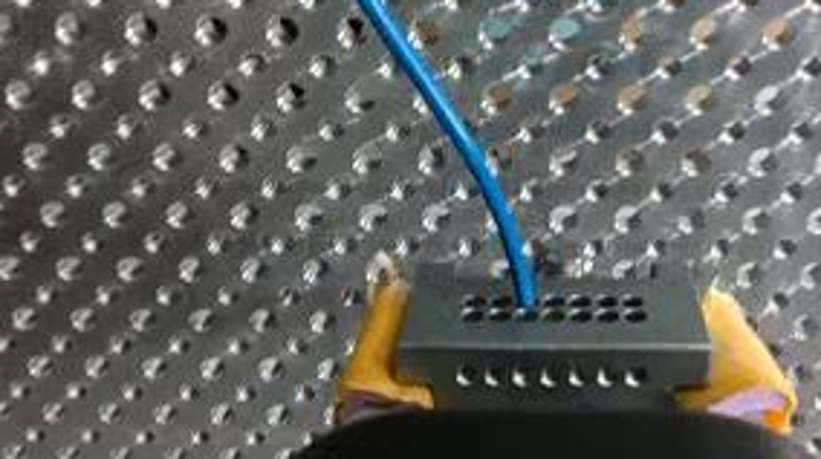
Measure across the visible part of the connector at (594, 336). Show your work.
Physical size ~ 4.0 cm
Edges: (400, 336), (709, 336)
Size in pixels = 709 - 400 = 309 px
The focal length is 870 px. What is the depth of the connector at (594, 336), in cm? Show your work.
Distance from the camera = focal length * physical size / size in pixels = 870 * 4.0 / 309 = 11.3 cm
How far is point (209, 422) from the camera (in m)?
0.313
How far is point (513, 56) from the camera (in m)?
0.251
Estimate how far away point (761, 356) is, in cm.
11.9
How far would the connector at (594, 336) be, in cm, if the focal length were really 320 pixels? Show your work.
Distance from the camera = focal length * physical size / size in pixels = 320 * 4.0 / 309 = 4.1 cm
